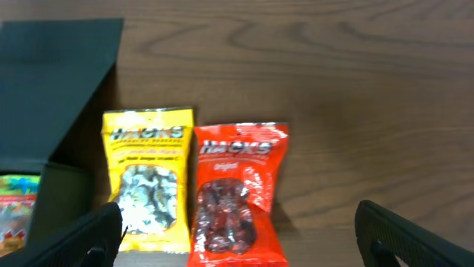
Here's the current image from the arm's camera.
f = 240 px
Moving straight along its axis, the tool tip reaches the level of the yellow packet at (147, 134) after twenty centimetres.
The horizontal offset in the image from the tool tip to the yellow packet is eleven centimetres to the left.
